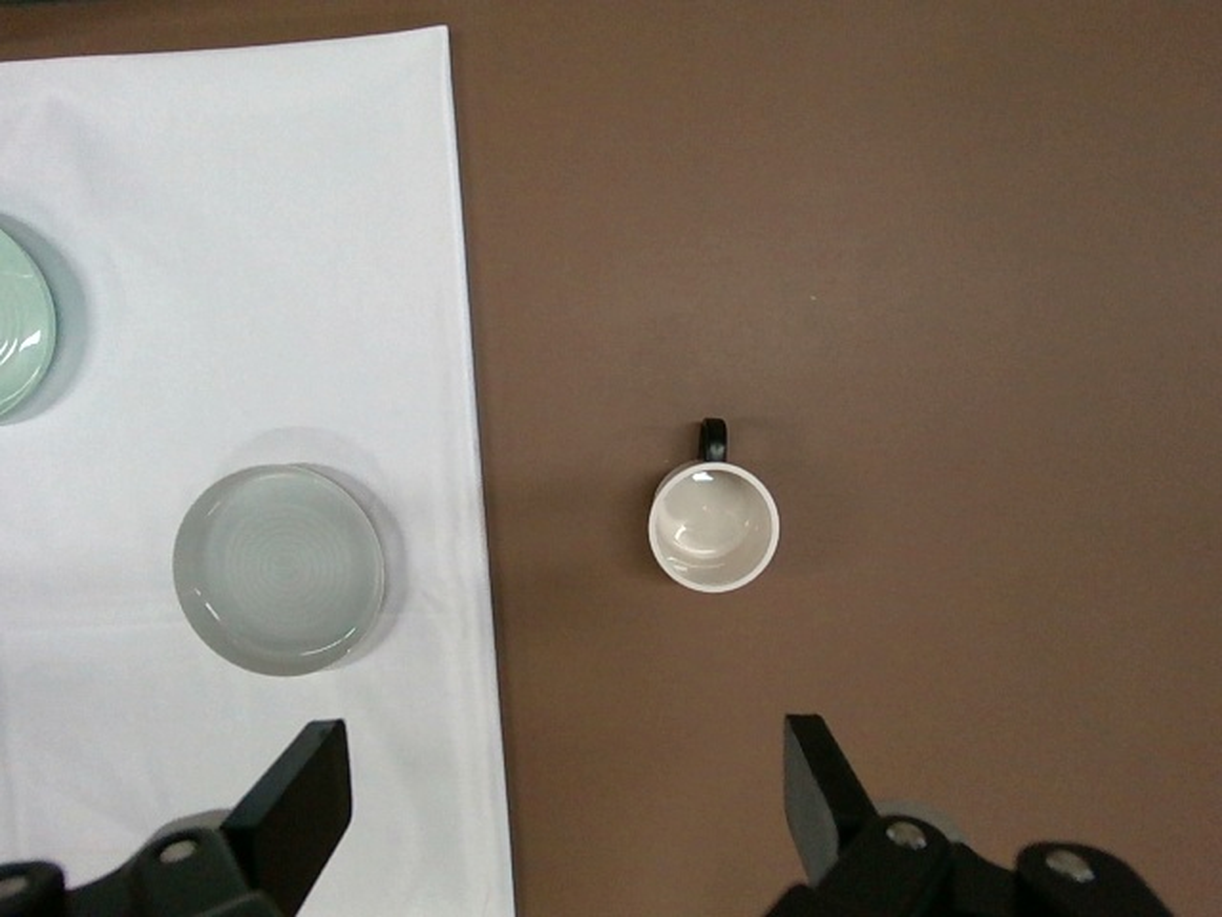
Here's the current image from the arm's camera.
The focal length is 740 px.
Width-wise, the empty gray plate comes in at 183 millimetres.
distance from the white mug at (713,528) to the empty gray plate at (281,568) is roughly 370 millimetres
